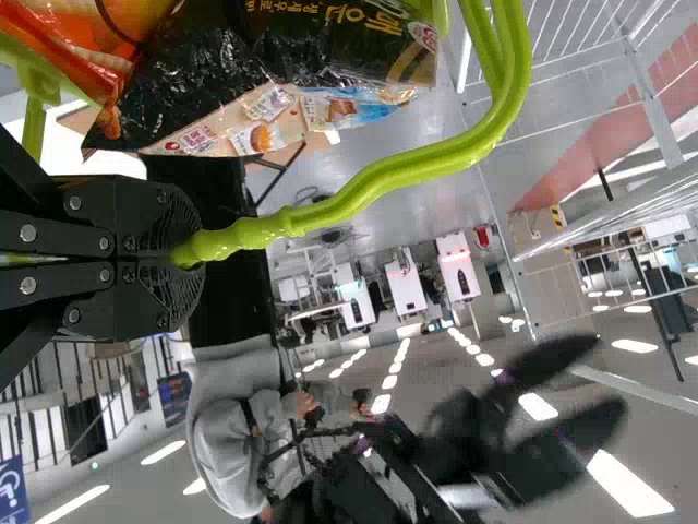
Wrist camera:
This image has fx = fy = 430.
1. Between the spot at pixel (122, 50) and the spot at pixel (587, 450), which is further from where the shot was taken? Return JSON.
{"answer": "spot at pixel (587, 450)"}
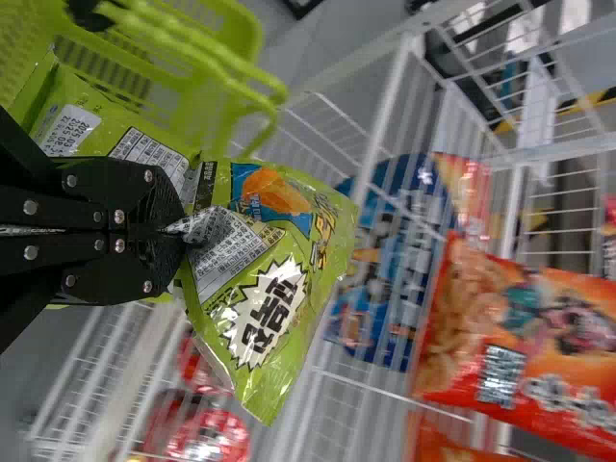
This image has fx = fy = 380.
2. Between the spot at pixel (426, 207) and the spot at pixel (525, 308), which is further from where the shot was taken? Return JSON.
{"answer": "spot at pixel (426, 207)"}
